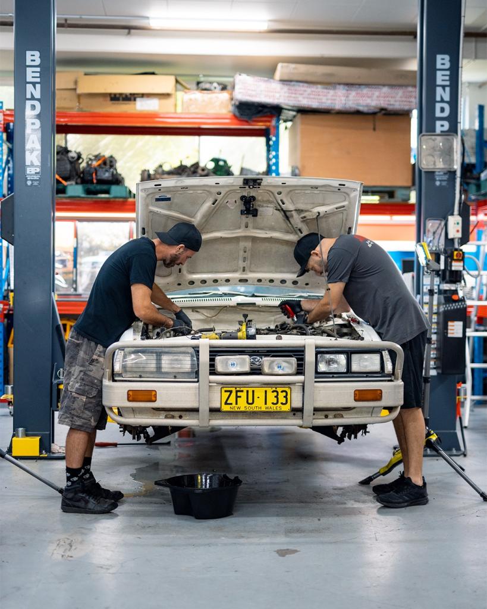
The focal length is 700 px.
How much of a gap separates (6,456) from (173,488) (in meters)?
0.88

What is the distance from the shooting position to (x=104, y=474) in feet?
14.6

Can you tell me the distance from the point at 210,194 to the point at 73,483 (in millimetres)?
1917

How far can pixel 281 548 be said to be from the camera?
308 cm

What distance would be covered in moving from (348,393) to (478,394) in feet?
16.1

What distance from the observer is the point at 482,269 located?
25.4 ft

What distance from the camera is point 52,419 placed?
4879 millimetres

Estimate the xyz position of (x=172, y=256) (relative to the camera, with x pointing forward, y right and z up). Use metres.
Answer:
(3.98, -0.41, 0.27)

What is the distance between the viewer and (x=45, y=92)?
15.8ft

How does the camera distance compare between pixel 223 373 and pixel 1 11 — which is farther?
pixel 1 11

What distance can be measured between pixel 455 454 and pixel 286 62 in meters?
5.98

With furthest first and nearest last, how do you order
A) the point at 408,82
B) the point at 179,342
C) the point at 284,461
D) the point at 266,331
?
the point at 408,82
the point at 284,461
the point at 266,331
the point at 179,342

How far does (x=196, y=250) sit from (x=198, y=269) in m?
0.89

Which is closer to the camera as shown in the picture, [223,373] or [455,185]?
[223,373]

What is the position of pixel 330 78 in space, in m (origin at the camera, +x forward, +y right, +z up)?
(7.94, 0.99, 2.55)

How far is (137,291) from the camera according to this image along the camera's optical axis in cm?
366

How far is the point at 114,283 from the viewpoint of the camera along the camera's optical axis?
12.2 ft

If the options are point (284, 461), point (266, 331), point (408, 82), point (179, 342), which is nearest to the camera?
point (179, 342)

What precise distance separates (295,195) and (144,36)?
541cm

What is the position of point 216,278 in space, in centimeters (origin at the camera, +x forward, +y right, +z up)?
(494, -19, 18)

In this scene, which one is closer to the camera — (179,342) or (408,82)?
(179,342)

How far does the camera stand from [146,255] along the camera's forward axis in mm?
3729

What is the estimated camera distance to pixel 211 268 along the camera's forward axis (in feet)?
16.2
